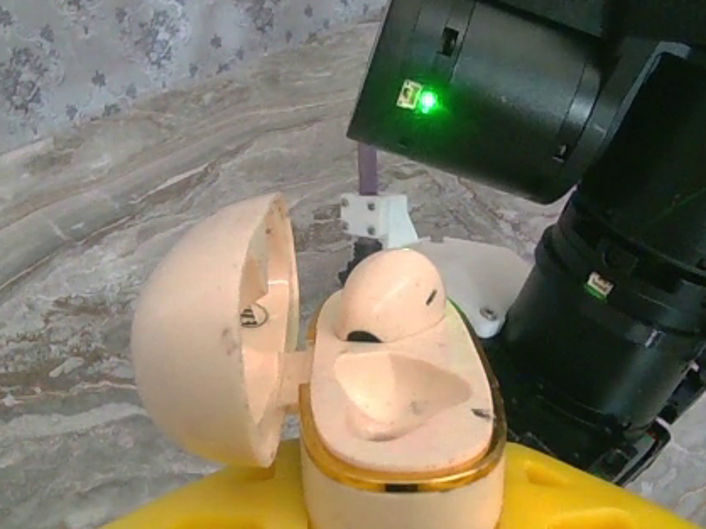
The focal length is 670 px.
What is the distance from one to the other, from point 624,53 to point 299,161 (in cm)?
35.4

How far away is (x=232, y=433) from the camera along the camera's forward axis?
0.211 ft

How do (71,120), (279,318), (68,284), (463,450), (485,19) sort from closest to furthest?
(463,450) < (279,318) < (485,19) < (68,284) < (71,120)

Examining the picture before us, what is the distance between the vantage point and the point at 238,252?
7.3 centimetres

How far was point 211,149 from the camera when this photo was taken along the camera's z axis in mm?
493

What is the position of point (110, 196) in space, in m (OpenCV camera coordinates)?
(-0.159, -0.045, 0.444)

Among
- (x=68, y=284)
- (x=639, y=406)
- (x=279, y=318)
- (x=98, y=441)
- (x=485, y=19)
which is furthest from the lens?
(x=68, y=284)

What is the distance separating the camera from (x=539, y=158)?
0.522 ft

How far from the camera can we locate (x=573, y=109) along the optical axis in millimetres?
152

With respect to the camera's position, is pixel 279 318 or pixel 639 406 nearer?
pixel 279 318

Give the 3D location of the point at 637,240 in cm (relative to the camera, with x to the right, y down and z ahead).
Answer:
(7.5, -0.6, 17.1)

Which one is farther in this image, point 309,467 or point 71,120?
point 71,120

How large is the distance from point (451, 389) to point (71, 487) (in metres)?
0.26

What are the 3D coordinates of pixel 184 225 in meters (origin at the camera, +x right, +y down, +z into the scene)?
(-0.106, -0.025, 0.424)

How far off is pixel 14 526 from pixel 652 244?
26.4 centimetres

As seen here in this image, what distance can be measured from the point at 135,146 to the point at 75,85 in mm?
84

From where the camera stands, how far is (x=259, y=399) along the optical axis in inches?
2.76

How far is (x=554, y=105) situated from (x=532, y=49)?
1.4cm

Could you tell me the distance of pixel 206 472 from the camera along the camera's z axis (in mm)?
297

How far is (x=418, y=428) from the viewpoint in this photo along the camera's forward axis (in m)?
0.07

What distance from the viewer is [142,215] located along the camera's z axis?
431 mm

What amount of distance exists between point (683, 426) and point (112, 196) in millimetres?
367
